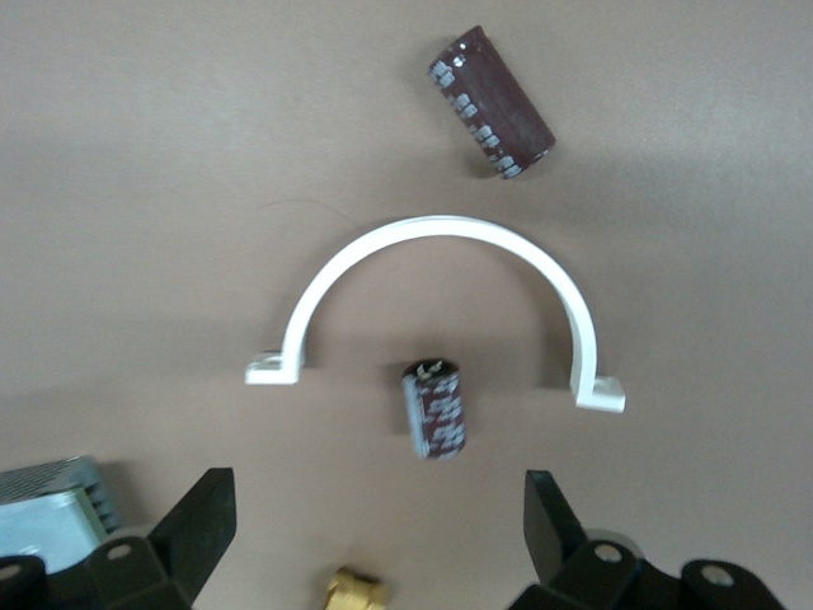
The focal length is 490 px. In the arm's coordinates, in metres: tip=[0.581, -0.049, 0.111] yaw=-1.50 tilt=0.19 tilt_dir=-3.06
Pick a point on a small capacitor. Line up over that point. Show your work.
Small capacitor: pixel (435, 407)
Spot straight below the gripper: (391, 364)
Gap right in the image ~ 0.023 m
Gap up in the image ~ -0.014 m
Image right, in the arm's axes = (cos(yaw), sin(yaw)) = (cos(-1.50), sin(-1.50)) = (0.071, -0.997)
Image up, in the arm's axes = (-sin(yaw), cos(yaw)) = (0.997, 0.071)
Move = gap right * image right + gap up * image up = 0.023 * (0.071, -0.997) + (-0.014) * (0.997, 0.071) = (-0.012, -0.024) m
Target = tip + move = (0.581, -0.049) + (-0.012, -0.024) = (0.569, -0.073) m
Length of the move = sqrt((-0.012)**2 + (-0.024)**2) = 0.027 m
Lined up to begin with (within 0.02 m)? 0.027 >= 0.02, so no
